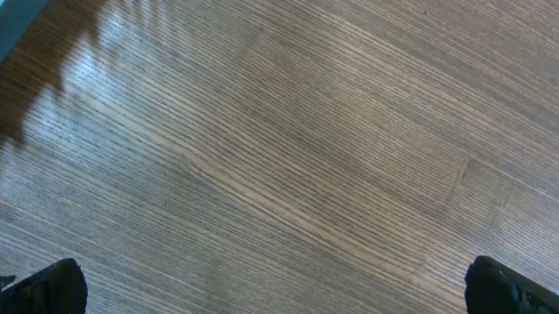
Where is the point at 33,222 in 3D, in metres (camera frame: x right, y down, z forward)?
(-0.135, 0.036, 0.201)

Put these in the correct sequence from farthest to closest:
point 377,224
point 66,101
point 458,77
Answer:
point 458,77, point 377,224, point 66,101

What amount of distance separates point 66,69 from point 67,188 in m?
0.07

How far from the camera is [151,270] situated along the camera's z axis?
8.24 inches

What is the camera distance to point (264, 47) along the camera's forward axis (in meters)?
0.23

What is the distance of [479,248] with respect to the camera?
24.5 centimetres

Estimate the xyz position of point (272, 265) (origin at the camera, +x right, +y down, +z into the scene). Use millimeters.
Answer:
(-5, 64, 221)

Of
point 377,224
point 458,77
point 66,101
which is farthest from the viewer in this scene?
point 458,77

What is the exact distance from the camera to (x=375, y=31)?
0.25m

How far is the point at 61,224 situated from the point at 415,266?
0.697ft

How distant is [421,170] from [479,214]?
0.165ft

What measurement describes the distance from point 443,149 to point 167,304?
198mm

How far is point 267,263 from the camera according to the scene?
0.724 ft

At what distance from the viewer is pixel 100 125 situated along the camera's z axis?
212 mm

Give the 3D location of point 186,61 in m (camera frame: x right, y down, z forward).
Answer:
(-0.057, -0.058, 0.224)

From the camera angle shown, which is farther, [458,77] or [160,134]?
[458,77]

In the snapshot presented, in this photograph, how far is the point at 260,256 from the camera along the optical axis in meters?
0.22

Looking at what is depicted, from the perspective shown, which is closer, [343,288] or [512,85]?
[343,288]

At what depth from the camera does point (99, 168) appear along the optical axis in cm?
21.0

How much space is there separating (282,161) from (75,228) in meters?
0.12

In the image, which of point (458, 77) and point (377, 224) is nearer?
point (377, 224)

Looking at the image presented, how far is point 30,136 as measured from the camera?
0.20 meters

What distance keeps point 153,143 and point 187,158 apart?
2.2 centimetres
